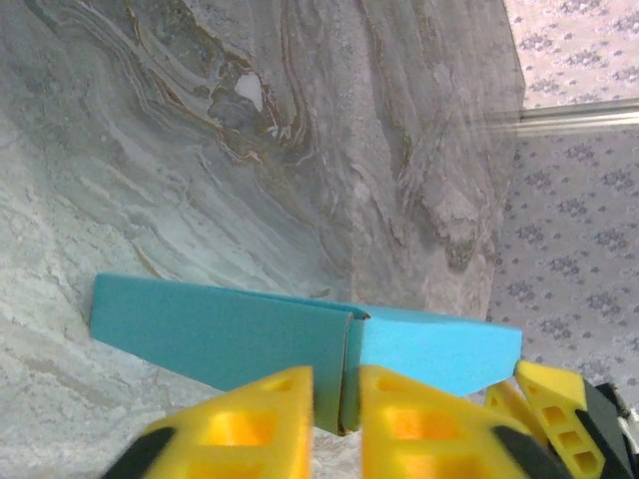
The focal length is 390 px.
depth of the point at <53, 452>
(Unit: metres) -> 0.16 m.
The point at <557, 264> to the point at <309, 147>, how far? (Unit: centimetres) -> 64 cm.
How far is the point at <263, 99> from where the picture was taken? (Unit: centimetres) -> 23 cm.
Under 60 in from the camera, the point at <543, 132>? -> Yes.
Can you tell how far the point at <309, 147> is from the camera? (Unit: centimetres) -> 27 cm.
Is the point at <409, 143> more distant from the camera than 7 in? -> Yes.
